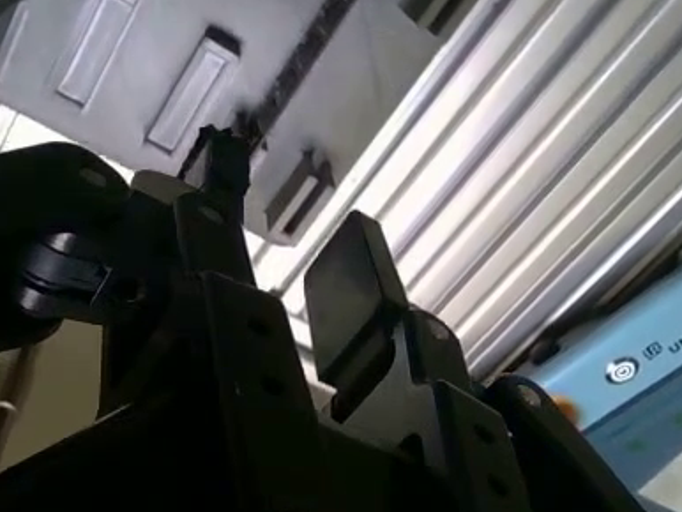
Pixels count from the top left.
Operator: Depth to pixel <453, 50>, please. Measure in inches.
Robot: About 12.3 inches.
Operator: Depth to pixel <613, 283>, please. Measure in inches.
Robot: About 15.5 inches.
Operator: Depth to pixel <449, 318>, please. Measure in inches.
Robot: About 15.5 inches.
Operator: Depth to pixel <64, 2>, please. Measure in inches.
Robot: About 10.6 inches.
Operator: Depth to pixel <20, 67>, please. Measure in inches.
Robot: About 11.0 inches.
